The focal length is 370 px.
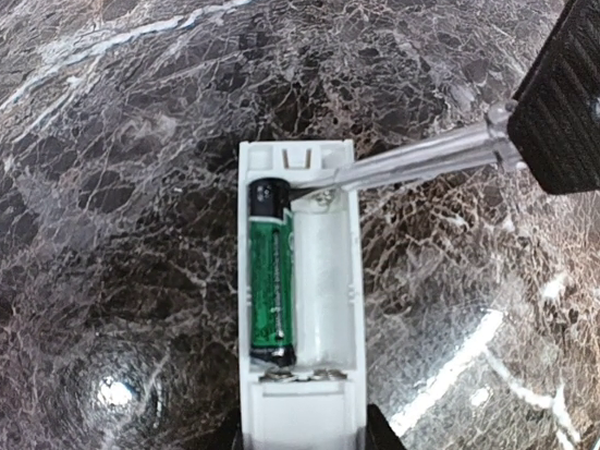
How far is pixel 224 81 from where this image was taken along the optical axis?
121 millimetres

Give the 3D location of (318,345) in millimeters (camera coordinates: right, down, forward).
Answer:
(5, 29, 88)

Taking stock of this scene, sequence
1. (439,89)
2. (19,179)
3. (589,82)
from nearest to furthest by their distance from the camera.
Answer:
(589,82)
(19,179)
(439,89)

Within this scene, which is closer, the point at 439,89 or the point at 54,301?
the point at 54,301

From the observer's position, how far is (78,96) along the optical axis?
11.5 cm

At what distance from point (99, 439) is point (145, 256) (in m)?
0.060

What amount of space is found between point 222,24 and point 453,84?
0.092 metres

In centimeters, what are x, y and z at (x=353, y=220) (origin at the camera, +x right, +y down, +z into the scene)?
(1.3, -0.1, 9.0)

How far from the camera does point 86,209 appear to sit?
0.106m

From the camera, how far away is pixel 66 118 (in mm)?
113

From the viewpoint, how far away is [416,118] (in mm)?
124

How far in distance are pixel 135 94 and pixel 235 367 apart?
0.097 metres

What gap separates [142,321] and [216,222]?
37 mm

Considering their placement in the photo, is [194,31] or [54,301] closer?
[54,301]

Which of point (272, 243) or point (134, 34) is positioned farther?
point (134, 34)

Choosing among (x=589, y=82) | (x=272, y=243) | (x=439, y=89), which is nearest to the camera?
(x=589, y=82)

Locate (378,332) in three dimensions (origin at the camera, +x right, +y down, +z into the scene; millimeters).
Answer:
(23, 32, 106)

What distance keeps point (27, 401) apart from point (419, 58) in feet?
0.615

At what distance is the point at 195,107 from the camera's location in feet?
0.386

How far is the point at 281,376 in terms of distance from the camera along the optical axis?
80mm

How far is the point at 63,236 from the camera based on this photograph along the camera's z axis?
104mm

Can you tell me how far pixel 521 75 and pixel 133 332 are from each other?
0.179 metres

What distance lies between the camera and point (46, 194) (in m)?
0.106
